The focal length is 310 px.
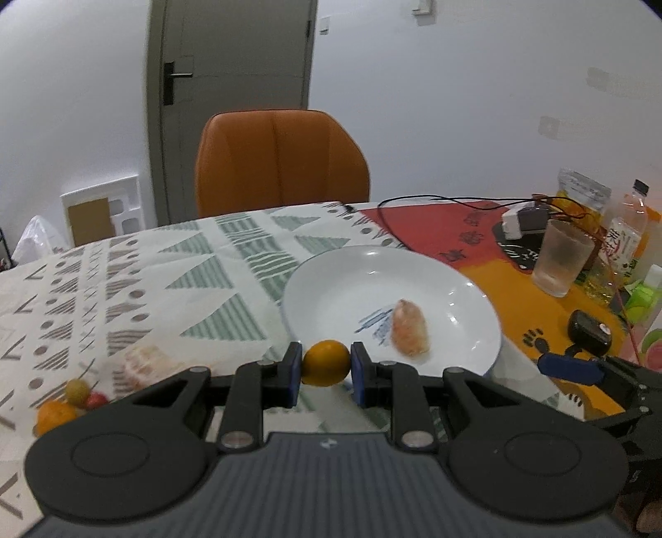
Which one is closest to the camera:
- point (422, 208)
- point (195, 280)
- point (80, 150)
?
point (195, 280)

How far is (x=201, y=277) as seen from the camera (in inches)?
13.07

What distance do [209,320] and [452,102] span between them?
3.072 ft

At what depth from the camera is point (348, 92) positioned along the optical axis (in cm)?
123.2

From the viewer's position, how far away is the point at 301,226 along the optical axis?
1.484 feet

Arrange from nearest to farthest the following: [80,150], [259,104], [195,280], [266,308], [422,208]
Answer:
[266,308] < [195,280] < [422,208] < [80,150] < [259,104]

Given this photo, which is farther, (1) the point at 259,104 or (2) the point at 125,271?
(1) the point at 259,104

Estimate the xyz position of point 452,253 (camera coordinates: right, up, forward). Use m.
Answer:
(0.196, 0.037, 0.458)

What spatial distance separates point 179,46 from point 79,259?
4.417 ft

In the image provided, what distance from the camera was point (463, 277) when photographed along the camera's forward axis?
31.6cm

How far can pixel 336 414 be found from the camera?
0.697ft

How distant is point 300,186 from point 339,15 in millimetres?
1076

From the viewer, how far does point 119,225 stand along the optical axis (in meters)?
1.332

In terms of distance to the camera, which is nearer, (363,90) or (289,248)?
(289,248)

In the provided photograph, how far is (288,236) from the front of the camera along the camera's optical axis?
1.389 feet

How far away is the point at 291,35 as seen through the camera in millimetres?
1275

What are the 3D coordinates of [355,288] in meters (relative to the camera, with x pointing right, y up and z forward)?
(0.030, -0.013, 0.328)

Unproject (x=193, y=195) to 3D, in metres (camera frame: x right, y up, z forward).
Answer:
(-0.725, 0.441, 1.516)

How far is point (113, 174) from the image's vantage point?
4.009 ft

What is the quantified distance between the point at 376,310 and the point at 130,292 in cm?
27.1

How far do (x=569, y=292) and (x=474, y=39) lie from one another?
2.518ft

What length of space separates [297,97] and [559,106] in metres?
1.371

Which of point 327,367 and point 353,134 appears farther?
point 353,134
